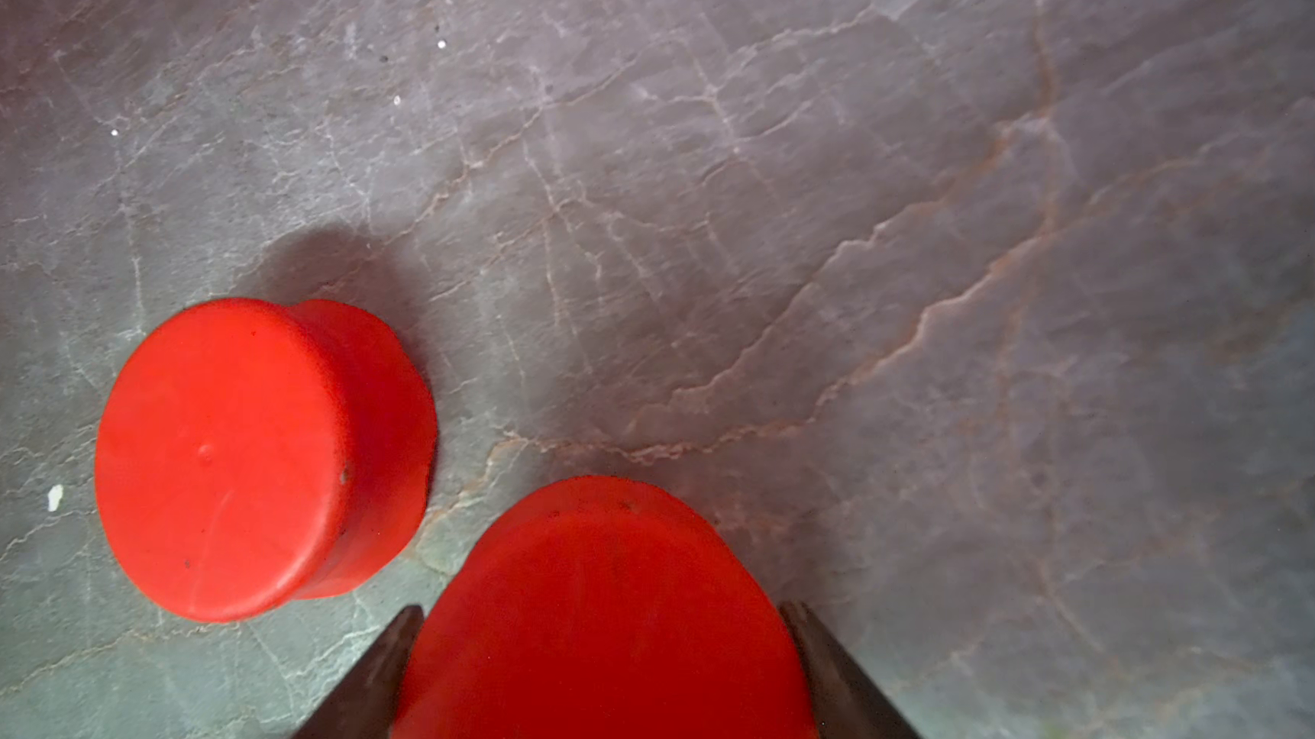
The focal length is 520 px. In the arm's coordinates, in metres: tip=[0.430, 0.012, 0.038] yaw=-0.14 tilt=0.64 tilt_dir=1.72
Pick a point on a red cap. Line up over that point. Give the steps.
Red cap: at (600, 692)
Going straight down, the gripper lands at: (599, 641)
Error right in the picture ≈ 0.006 m
Error up in the picture ≈ 0.005 m, ignoring height (the point only appears below the landing spot because of the viewpoint)
Picture right, in the arm's axes = (cos(yaw), sin(yaw)) = (cos(-0.14), sin(-0.14)) = (0.990, -0.140)
Picture up, in the arm's axes = (-sin(yaw), cos(yaw)) = (0.140, 0.990)
Move = error right × picture right + error up × picture up = 0.006 × (0.990, -0.140) + 0.005 × (0.140, 0.990) = (0.007, 0.004) m
Target = tip + move = (0.430, 0.012) + (0.007, 0.004) = (0.437, 0.016) m
Distance to move = √(0.007² + 0.004²) = 0.008 m
Already lined up (within 0.02 m)? 0.008 < 0.02, so yes
